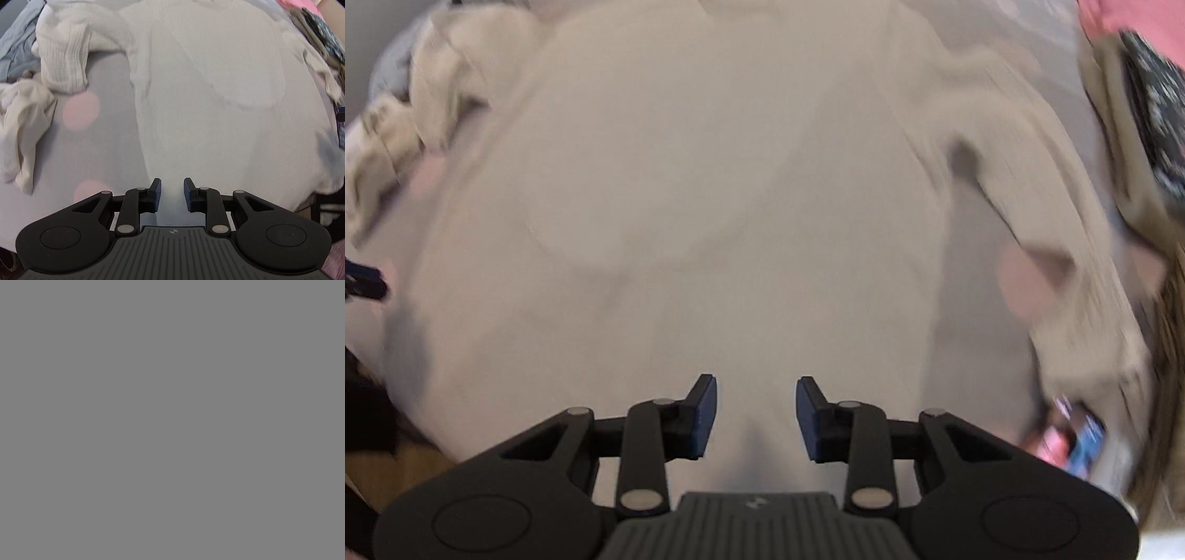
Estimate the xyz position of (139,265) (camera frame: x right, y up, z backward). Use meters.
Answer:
(-0.011, -0.040, -0.041)

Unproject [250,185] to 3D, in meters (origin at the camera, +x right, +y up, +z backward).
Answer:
(0.125, -0.067, -0.233)

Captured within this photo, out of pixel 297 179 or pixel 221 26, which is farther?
pixel 221 26

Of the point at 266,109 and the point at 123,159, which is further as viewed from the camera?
the point at 266,109

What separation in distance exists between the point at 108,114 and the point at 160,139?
0.300ft

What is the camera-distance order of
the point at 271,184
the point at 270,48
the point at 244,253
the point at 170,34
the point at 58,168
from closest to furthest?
the point at 244,253, the point at 58,168, the point at 271,184, the point at 170,34, the point at 270,48

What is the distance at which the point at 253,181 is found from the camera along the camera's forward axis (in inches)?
9.23

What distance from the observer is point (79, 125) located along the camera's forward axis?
223 mm

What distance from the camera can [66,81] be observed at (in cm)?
20.5

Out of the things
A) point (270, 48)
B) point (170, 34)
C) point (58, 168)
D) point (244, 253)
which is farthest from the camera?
point (270, 48)

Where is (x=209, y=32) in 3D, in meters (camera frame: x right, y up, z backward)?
(0.080, 0.245, -0.286)

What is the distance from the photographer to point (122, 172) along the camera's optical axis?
0.217m

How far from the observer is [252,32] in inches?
12.36

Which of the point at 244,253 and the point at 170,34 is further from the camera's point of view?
the point at 170,34

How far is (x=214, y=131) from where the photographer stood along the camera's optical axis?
236mm

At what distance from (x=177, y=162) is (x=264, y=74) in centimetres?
25.9

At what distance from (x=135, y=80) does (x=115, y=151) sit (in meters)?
0.116

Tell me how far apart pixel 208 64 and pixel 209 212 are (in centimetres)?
25.9

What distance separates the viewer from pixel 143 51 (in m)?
0.254

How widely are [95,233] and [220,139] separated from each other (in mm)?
214

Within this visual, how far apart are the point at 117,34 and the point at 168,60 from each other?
0.107 m

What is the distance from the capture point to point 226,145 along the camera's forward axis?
0.769 feet

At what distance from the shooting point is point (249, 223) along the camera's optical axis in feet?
0.195
